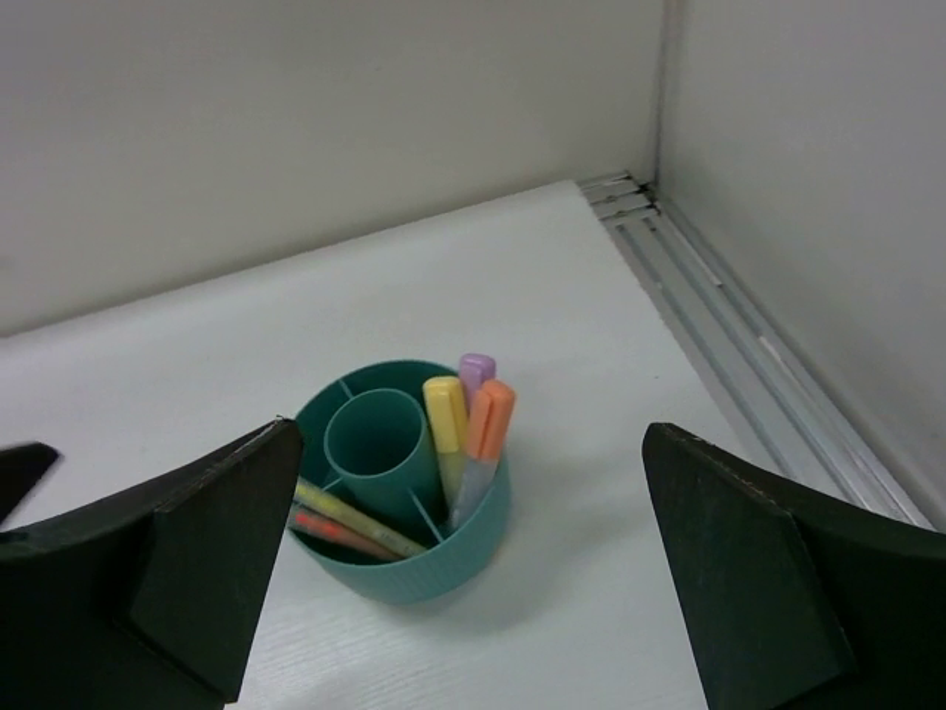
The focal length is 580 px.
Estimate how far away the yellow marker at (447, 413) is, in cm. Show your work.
Physical size ≈ 6.2 cm
Edge pixels: (440, 377), (460, 480)
Size in the image = sqrt((460 - 440)^2 + (480 - 377)^2) = 105 px
Distance = focal length * physical size / size in the image = 580 * 6.2 / 105 = 34.2 cm
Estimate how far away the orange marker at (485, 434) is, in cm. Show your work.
Physical size ≈ 8.7 cm
Edge pixels: (463, 522), (499, 380)
Size in the image = sqrt((499 - 463)^2 + (522 - 380)^2) = 146 px
Distance = focal length * physical size / size in the image = 580 * 8.7 / 146 = 34.6 cm
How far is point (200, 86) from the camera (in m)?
0.51
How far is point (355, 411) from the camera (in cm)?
36.8
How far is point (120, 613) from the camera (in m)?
0.08
